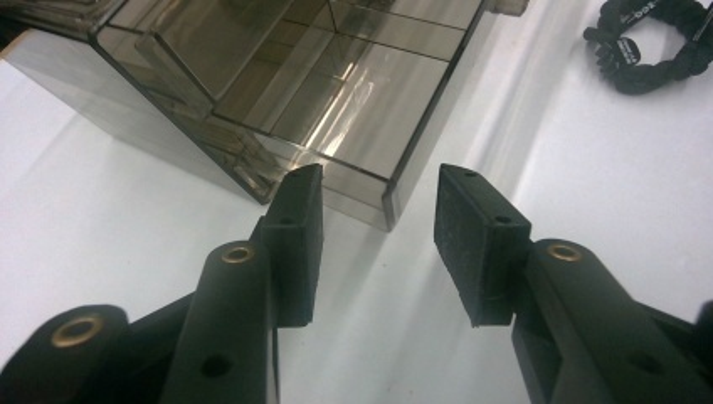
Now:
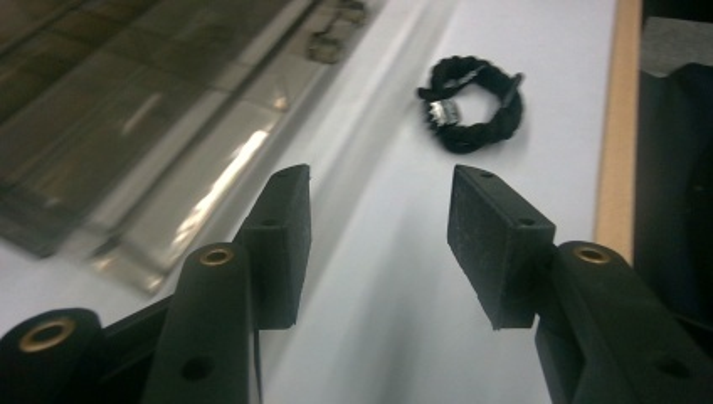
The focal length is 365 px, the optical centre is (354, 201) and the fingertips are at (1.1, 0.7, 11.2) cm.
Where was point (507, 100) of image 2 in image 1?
[699, 30]
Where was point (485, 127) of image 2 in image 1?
[670, 64]
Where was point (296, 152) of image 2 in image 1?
[464, 104]
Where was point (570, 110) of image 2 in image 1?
out of view
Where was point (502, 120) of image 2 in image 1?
[696, 54]
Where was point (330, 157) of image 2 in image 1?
[496, 106]
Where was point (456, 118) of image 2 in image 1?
[635, 57]
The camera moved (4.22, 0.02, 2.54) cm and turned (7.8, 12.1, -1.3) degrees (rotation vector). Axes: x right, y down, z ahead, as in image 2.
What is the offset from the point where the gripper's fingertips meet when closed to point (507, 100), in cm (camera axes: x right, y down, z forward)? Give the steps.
In image 1: (699, 30)
Lens distortion: small
Without the rotation = (699, 30) rotated by (-7.8, -12.1, 1.3) degrees = (567, 113)
Disparity in x = 567 - 507 = 60 px
Pixels from centre = 567 - 354 = 213 px
Depth = (focal length × move right - pixels from centre × move ahead) / disparity = (365 × 4.22 - 213 × 2.54) / 60 = (1540.3 - 541.02) / 60 = 999.28 / 60 = 16.7 cm
Right of the camera = (x - centre x) × depth / focal length = (507 - 354) × 16.7 / 365 = 7.0 cm
Down from the camera = (y - centre y) × depth / focal length = (100 - 201) × 16.7 / 365 = -4.6 cm
Offset = (right, down, depth) - fingertips = (7.0, -4.6, 16.7) - (1.1, 0.7, 11.2) = (5.9, -5.3, 5.5) cm
Between the fingers? no
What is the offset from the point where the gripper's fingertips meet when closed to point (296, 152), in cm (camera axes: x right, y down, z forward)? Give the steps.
In image 1: (464, 104)
Lens distortion: small
Without the rotation = (464, 104) rotated by (-7.8, -12.1, 1.3) degrees = (384, 160)
Disparity in x = 384 - 296 = 88 px
Pixels from centre = 384 - 354 = 30 px
Depth = (focal length × move right - pixels from centre × move ahead) / disparity = (365 × 4.22 - 30 × 2.54) / 88 = (1540.3 - 76.2) / 88 = 1464.1 / 88 = 16.6 cm
Right of the camera = (x - centre x) × depth / focal length = (296 - 354) × 16.6 / 365 = -2.6 cm
Down from the camera = (y - centre y) × depth / focal length = (152 - 201) × 16.6 / 365 = -2.2 cm
Offset = (right, down, depth) - fingertips = (-2.6, -2.2, 16.6) - (1.1, 0.7, 11.2) = (-3.7, -2.9, 5.4) cm
Between the fingers? no
